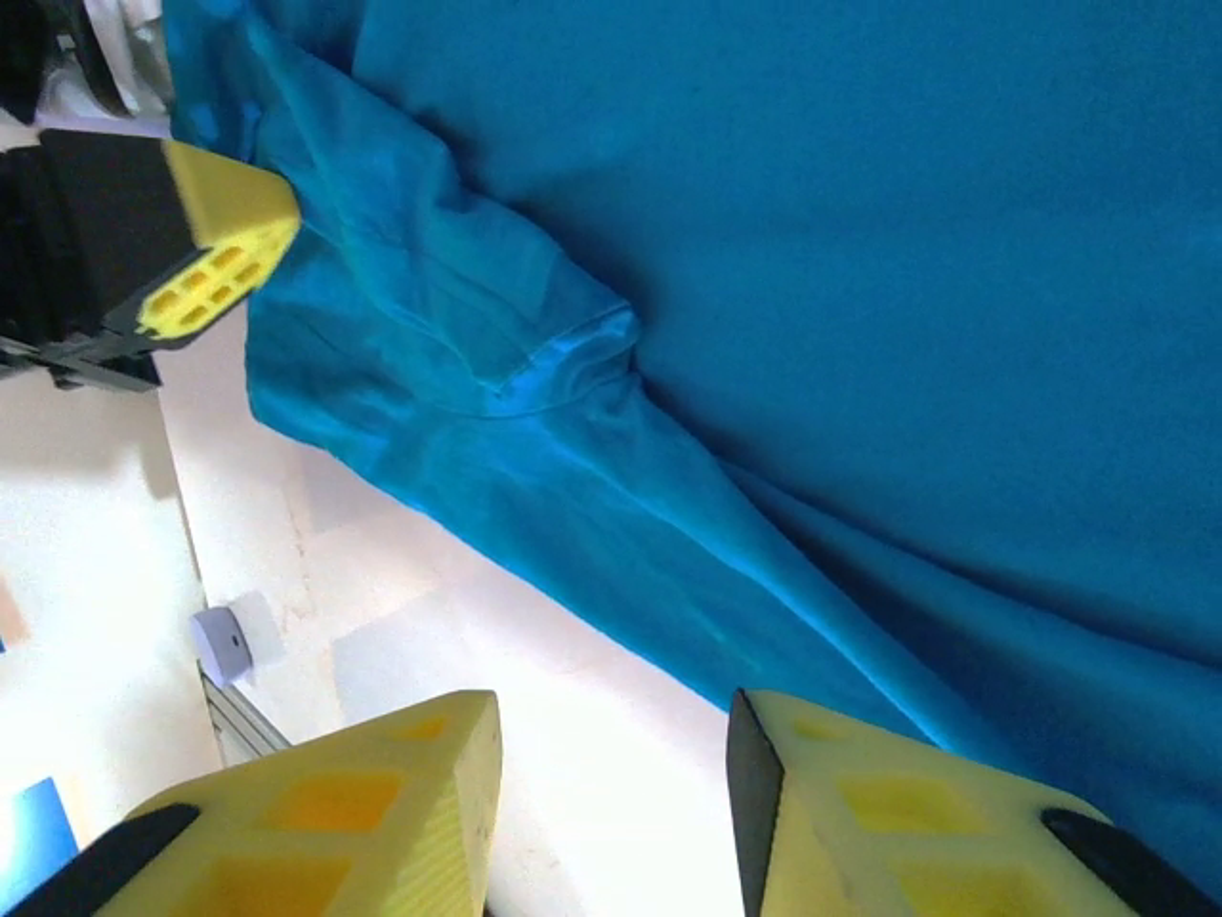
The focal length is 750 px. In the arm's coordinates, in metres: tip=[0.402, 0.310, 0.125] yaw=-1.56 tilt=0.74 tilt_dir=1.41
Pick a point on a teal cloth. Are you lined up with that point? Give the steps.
Teal cloth: pixel (842, 411)
Where the gripper would land if it went straight down: (929, 491)
Gap right in the picture ≈ -0.022 m
Gap up in the picture ≈ 0.014 m
Picture right, in the arm's axes = (cos(yaw), sin(yaw)) = (cos(-1.56), sin(-1.56)) = (0.011, -1.000)
Picture up, in the arm's axes = (-sin(yaw), cos(yaw)) = (1.000, 0.011)
Move = gap right × picture right + gap up × picture up = -0.022 × (0.011, -1.000) + 0.014 × (1.000, 0.011) = (0.014, 0.022) m
Goal = tip + move = (0.402, 0.310) + (0.014, 0.022) = (0.416, 0.332) m
Distance to move = √(0.014² + 0.022²) = 0.026 m
Lined up (within 0.02 m)? 0.026 ≥ 0.02, so no
